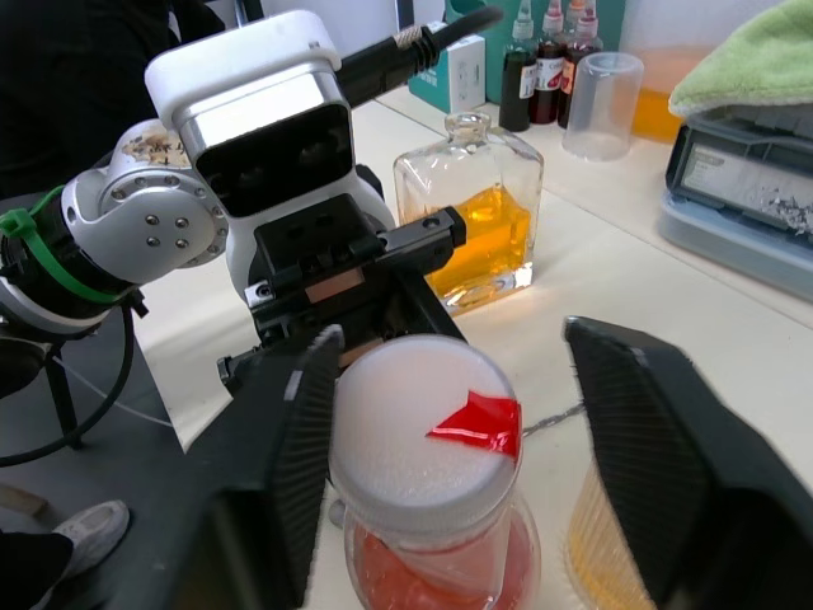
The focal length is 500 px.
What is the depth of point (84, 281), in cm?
22.1
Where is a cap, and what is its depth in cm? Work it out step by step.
Position in the image: (424, 426)
Edge pixels: (424, 336), (424, 542)
Span in the image = 542 - 336 = 206 px
Real span: about 4.0 cm
Distance = focal length * real span / span in the image = 500 * 4.0 / 206 = 9.7 cm
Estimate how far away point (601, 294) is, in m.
0.390
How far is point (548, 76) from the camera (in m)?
0.558
